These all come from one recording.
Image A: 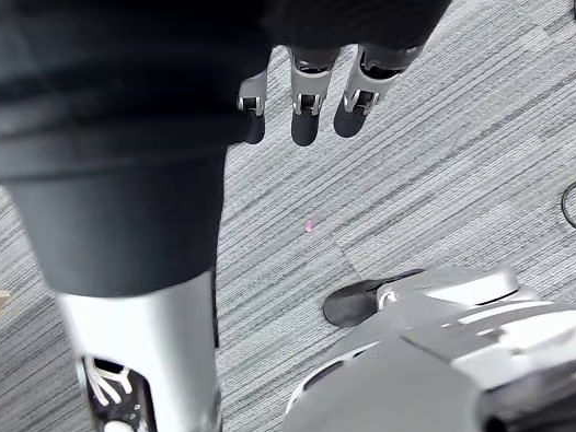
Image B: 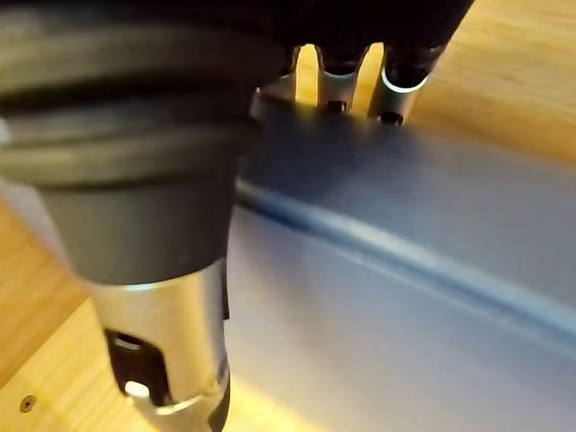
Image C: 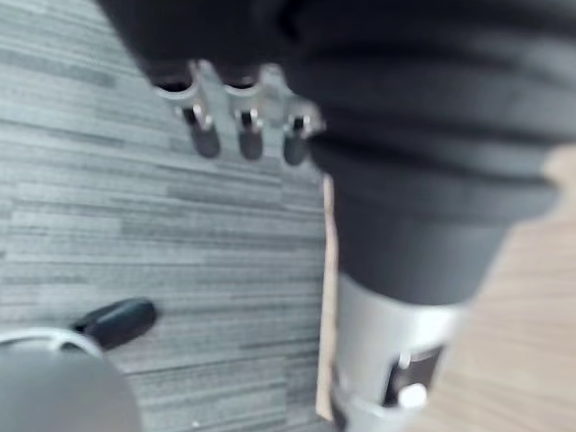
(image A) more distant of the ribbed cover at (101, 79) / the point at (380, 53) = the point at (380, 53)
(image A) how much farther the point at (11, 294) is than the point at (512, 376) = 60.0 centimetres
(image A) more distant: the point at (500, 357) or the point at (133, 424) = the point at (500, 357)
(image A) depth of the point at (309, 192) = 62.8 centimetres
